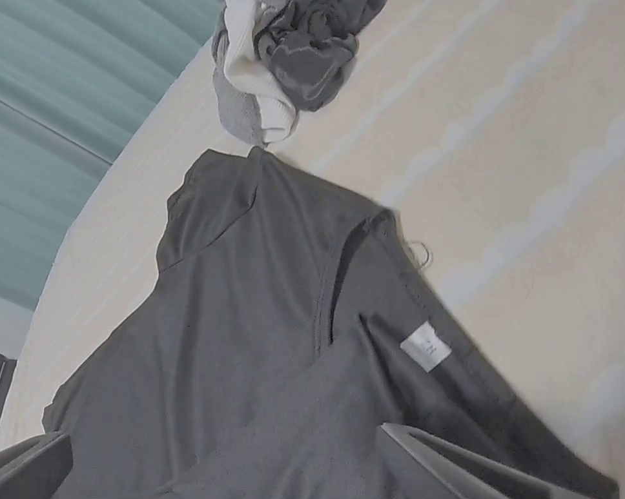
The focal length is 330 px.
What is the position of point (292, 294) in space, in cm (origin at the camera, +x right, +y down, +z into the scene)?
(-1.3, 3.0, 22.3)

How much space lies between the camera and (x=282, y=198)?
27.1cm

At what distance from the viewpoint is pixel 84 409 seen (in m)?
0.333

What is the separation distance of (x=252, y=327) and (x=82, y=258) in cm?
80.8

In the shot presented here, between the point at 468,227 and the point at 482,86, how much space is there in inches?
4.09

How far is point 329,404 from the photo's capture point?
0.517ft

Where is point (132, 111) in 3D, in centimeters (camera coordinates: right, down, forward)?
(-84.7, -70.3, 141.3)

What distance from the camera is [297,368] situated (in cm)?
19.2

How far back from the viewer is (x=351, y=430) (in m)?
0.143

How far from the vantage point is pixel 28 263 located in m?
1.758

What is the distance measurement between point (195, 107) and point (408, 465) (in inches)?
28.36

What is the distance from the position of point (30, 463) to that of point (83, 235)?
3.695 ft

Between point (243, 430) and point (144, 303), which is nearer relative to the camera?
point (243, 430)

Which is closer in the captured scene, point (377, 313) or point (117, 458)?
point (377, 313)

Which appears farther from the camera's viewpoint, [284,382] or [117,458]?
[117,458]

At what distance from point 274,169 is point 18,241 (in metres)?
2.291

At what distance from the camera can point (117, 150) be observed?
151.0 cm

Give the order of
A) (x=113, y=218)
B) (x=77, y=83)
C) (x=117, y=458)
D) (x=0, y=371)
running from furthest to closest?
(x=0, y=371), (x=77, y=83), (x=113, y=218), (x=117, y=458)

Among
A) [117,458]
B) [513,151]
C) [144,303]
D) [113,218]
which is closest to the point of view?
[513,151]

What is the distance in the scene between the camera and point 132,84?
133.1cm

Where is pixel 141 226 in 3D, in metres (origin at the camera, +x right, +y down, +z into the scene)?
(-0.290, -0.042, 0.520)

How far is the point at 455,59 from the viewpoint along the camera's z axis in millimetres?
233

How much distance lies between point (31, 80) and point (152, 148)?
1.114 metres
